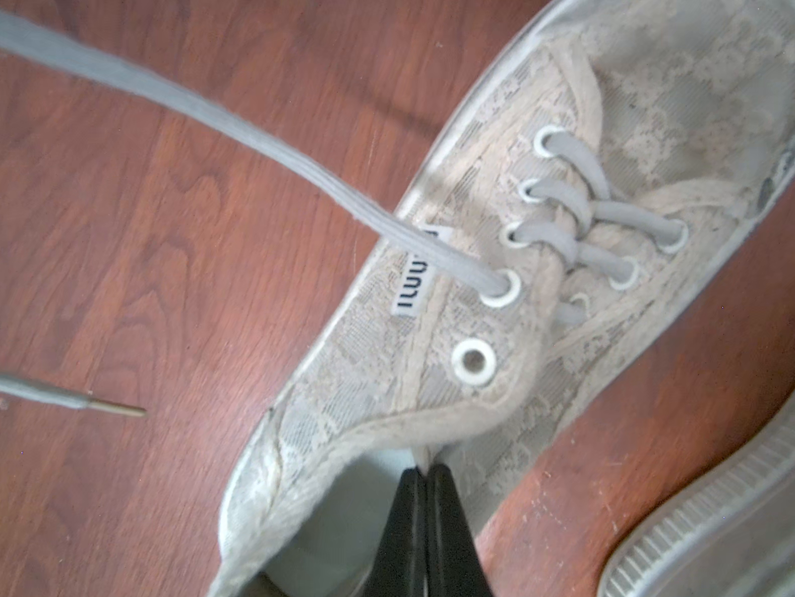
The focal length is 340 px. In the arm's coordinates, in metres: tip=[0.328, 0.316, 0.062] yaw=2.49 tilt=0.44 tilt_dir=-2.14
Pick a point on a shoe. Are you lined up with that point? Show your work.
Shoe: pixel (636, 129)
Going straight down, the gripper lands at: (434, 419)
Offset right in the picture ~ 0.065 m
Offset up in the picture ~ 0.100 m
Picture right, in the arm's axes = (cos(yaw), sin(yaw)) = (cos(2.49), sin(2.49)) = (-0.795, 0.606)
Picture up, in the arm's axes = (-sin(yaw), cos(yaw)) = (-0.606, -0.795)
Move = offset right * picture right + offset up * picture up = 0.065 * (-0.795, 0.606) + 0.100 * (-0.606, -0.795) = (-0.112, -0.040) m
Goal = tip + move = (0.328, 0.316) + (-0.112, -0.040) = (0.216, 0.276) m
Length of the move = sqrt((-0.112)**2 + (-0.040)**2) = 0.119 m
Lined up (within 0.02 m)? 0.119 >= 0.02, so no
